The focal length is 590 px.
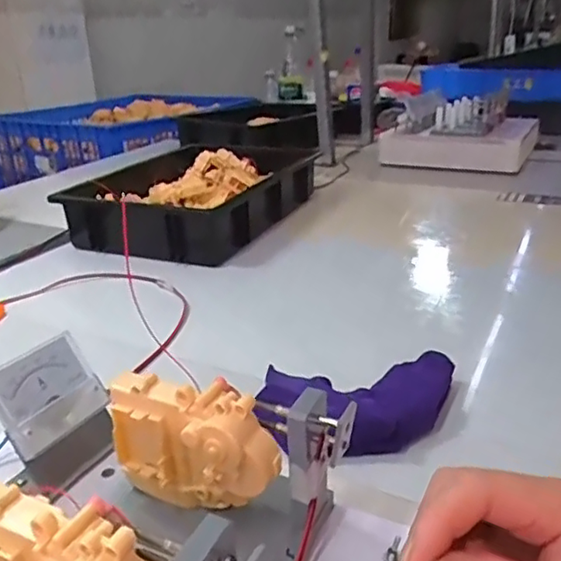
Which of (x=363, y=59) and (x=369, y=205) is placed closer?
(x=369, y=205)

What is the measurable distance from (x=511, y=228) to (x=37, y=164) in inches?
57.95

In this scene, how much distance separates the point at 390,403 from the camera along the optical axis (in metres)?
0.50

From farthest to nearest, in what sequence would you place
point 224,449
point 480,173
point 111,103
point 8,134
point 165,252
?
point 111,103 → point 8,134 → point 480,173 → point 165,252 → point 224,449

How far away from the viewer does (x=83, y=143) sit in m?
1.81

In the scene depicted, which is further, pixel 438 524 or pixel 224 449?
pixel 224 449

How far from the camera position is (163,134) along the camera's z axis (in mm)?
1839

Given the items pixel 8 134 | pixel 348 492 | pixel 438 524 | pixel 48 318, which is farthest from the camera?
pixel 8 134

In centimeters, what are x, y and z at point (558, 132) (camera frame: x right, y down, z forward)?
(92.9, -49.4, 196.8)

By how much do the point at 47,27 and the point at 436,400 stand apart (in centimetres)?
264.8

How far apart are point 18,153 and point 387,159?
1237 millimetres

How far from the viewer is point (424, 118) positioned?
158.8cm

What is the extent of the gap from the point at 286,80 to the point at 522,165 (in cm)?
93.8

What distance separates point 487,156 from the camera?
1.45m

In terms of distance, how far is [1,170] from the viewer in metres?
2.00

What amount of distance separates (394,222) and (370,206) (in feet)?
0.26

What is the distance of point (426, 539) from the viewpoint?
22.9cm

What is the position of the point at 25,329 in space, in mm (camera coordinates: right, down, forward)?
(-312, 60, 720)

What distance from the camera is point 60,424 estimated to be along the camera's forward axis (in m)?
0.36

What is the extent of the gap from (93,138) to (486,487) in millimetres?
1769

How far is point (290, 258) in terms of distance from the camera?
2.896 ft

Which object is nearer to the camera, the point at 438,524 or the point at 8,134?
the point at 438,524

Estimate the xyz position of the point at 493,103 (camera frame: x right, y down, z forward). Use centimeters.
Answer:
(56.4, -46.9, 155.9)
